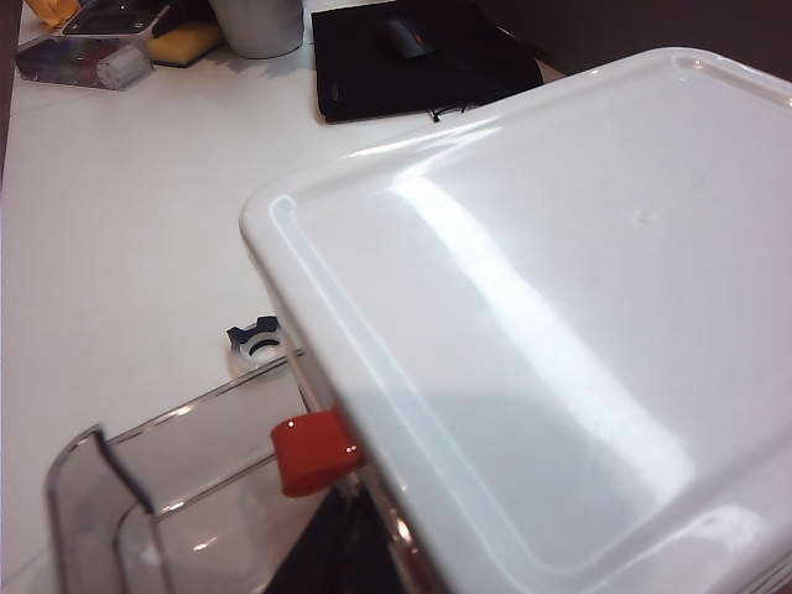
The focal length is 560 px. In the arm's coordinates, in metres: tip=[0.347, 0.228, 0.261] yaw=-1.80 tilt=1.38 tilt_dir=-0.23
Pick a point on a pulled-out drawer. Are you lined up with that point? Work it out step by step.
Pulled-out drawer: at (162, 496)
Where the gripper would land, going straight down: (350, 514)
Error right in the image ≈ -0.146 m
Error up in the image ≈ 0.124 m
Image right, in the arm's axes = (cos(yaw), sin(yaw)) = (cos(-1.80), sin(-1.80)) = (-0.227, -0.974)
Image up, in the arm's axes = (-sin(yaw), cos(yaw)) = (0.974, -0.227)
Move = error right × image right + error up × image up = -0.146 × (-0.227, -0.974) + 0.124 × (0.974, -0.227) = (0.154, 0.114) m
Target = tip + move = (0.347, 0.228) + (0.154, 0.114) = (0.501, 0.342) m
Distance to move = √(0.154² + 0.114²) = 0.192 m
Lined up (within 0.02 m)? 0.192 ≥ 0.02, so no
